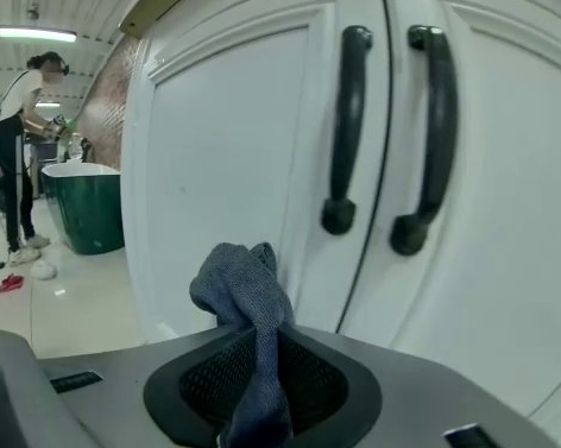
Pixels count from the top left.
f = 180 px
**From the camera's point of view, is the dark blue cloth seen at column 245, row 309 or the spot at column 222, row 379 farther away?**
the dark blue cloth seen at column 245, row 309

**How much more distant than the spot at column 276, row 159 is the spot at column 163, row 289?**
99 millimeters

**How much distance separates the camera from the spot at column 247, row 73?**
112 millimeters

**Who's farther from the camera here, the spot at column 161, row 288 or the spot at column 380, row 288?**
the spot at column 161, row 288

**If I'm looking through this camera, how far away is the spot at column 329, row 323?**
110 millimeters

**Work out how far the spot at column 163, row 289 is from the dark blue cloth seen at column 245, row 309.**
189 millimeters

